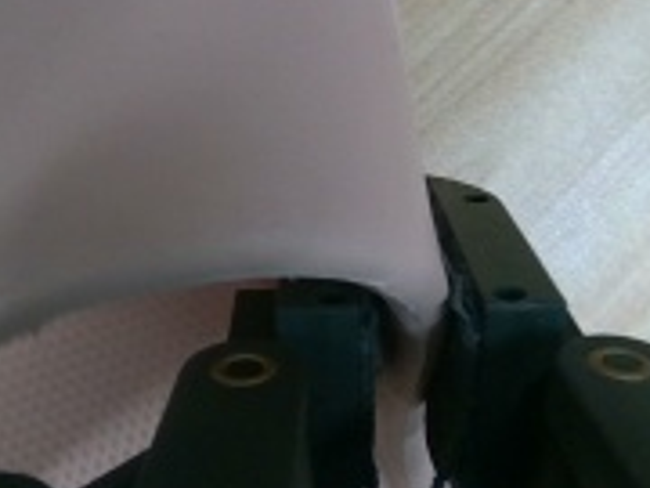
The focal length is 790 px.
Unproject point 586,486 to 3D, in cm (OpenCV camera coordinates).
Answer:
(2.3, 2.2, 6.9)

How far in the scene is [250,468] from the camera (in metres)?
0.065

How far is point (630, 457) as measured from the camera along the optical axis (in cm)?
6.4

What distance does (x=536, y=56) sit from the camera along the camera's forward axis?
0.471ft

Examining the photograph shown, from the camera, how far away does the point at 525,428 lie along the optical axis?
3.38 inches

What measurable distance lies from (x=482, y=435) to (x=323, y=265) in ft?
0.086

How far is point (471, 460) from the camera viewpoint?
8.7cm

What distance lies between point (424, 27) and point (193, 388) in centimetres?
8.9

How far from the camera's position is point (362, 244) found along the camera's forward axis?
0.091 metres

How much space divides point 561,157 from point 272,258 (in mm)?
75

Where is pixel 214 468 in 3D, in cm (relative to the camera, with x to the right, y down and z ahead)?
(-0.9, 1.9, 6.5)

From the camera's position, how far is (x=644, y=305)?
14.7 cm

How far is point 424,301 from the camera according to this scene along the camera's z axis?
0.093 m

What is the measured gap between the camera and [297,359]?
0.080 metres

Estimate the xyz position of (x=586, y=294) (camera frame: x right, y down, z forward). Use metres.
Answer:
(0.049, 0.009, 0.146)

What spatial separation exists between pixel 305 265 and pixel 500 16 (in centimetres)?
7.6

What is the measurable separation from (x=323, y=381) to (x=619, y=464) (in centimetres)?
3.4
